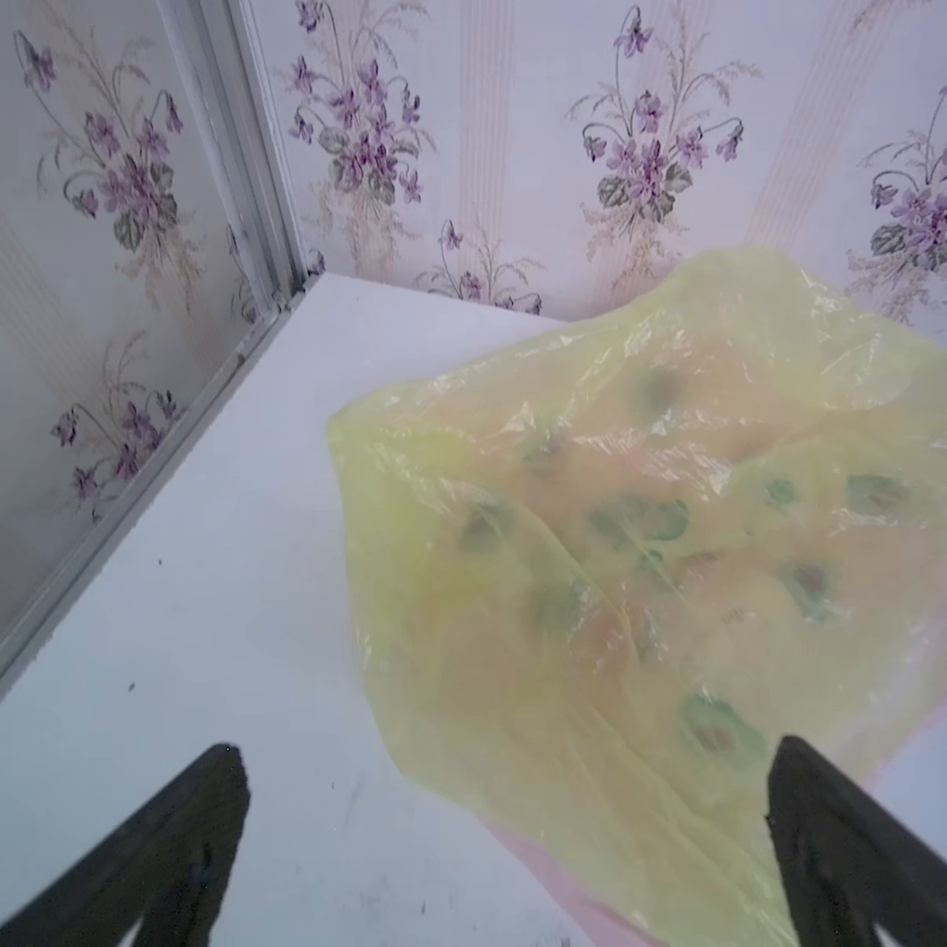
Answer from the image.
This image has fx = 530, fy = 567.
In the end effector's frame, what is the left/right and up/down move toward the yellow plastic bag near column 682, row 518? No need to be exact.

right 11 centimetres; down 9 centimetres

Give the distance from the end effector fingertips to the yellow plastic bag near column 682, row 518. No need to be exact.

27 centimetres

